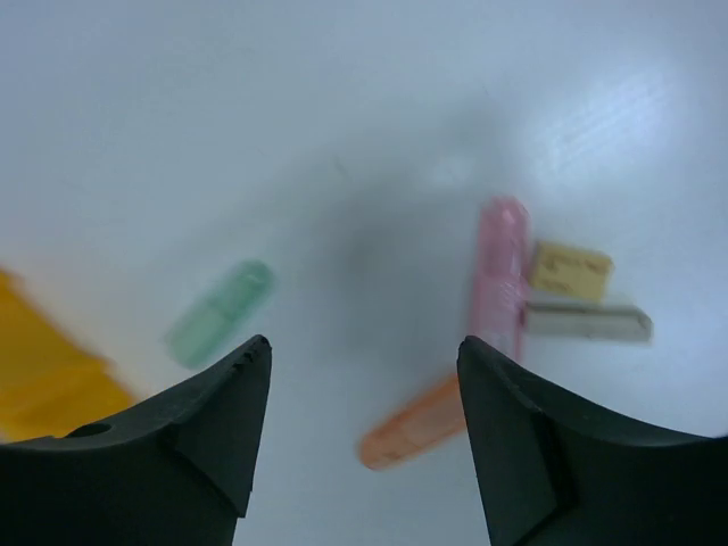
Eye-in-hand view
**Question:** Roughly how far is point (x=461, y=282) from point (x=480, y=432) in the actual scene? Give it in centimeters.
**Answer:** approx. 12.1cm

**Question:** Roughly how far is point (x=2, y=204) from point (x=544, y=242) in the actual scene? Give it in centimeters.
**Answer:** approx. 34.1cm

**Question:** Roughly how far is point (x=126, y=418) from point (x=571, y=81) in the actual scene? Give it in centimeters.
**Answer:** approx. 21.3cm

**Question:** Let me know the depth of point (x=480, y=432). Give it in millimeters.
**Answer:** approx. 118mm

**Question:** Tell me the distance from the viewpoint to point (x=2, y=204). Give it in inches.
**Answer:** approx. 11.7in

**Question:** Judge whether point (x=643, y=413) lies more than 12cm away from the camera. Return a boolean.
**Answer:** true

